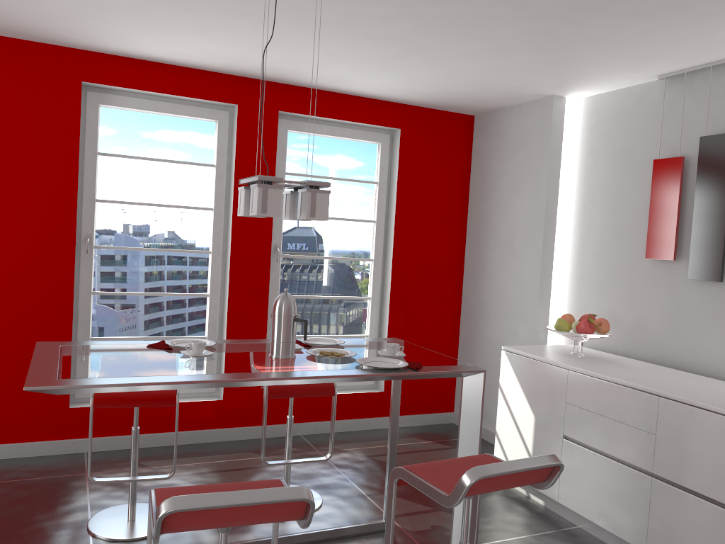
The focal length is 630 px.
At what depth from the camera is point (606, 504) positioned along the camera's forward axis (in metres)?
3.24

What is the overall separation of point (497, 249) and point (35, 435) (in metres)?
3.49

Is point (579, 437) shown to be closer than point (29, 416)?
Yes

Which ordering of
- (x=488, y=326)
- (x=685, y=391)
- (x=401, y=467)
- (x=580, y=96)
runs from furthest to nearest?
(x=488, y=326) > (x=580, y=96) > (x=685, y=391) > (x=401, y=467)

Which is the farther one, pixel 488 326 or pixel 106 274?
pixel 488 326

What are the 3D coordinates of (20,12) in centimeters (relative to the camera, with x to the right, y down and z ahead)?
(-182, -138, 334)

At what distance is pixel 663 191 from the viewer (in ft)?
12.2

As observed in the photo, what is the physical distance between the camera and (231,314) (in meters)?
4.50

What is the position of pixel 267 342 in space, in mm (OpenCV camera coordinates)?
(-444, 331, 2948)

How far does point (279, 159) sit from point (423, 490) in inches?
125

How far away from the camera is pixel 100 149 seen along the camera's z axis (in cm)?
417

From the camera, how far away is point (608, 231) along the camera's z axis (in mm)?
4167

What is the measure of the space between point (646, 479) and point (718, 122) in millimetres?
1985

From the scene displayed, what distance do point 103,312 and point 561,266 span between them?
3.23m

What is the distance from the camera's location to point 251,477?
12.8 feet

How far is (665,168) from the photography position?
3713 millimetres

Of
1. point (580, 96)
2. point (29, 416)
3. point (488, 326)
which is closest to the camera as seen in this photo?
point (29, 416)

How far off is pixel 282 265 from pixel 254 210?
2345 mm

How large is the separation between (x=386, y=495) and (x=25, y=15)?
10.5ft

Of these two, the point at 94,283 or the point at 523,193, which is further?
the point at 523,193

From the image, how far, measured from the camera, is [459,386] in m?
5.32

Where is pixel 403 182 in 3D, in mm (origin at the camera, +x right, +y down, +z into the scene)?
(325, -714, 5005)

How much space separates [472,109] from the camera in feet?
16.4
